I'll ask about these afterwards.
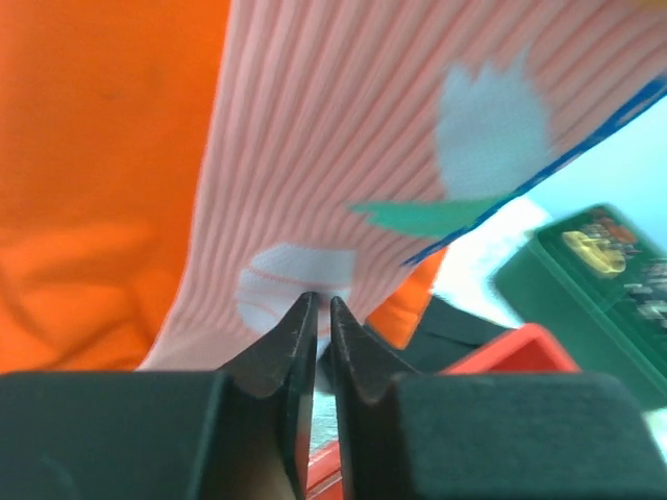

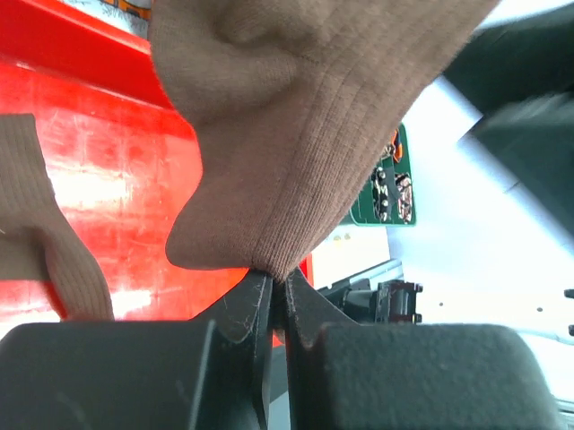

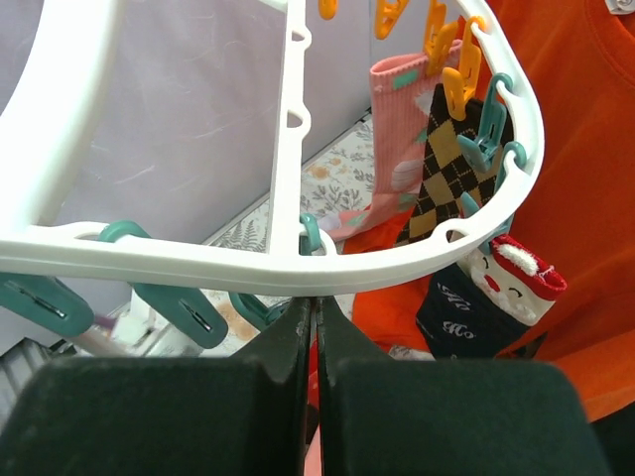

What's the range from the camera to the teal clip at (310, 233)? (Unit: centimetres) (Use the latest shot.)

Around 13.0 cm

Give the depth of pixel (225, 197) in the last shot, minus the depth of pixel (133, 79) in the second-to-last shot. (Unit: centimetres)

33.5 cm

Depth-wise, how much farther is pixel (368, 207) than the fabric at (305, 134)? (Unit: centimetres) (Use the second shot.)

Around 52.8 cm

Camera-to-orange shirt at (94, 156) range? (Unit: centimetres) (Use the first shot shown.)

Around 19.4 cm

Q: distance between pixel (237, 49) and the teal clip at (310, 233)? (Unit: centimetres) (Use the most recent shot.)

Around 49.1 cm

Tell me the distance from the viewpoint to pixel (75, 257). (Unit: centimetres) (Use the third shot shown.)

Around 10.4 cm

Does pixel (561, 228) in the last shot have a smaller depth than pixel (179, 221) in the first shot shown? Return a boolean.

False

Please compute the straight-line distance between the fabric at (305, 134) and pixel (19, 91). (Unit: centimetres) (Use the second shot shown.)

Around 29.8 cm

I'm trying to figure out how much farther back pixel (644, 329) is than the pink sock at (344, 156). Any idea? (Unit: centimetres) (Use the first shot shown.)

Around 39.0 cm

